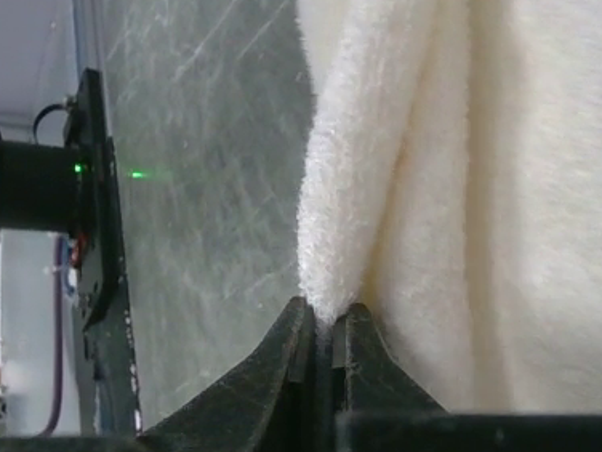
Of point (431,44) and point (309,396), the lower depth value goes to point (309,396).
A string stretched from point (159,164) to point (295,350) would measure 0.311 m.
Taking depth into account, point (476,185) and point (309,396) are 0.073 m apart.
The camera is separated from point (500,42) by 0.139 m.
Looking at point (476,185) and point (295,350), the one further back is point (476,185).
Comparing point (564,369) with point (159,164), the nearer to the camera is point (564,369).
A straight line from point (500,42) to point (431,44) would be 0.014 m long.
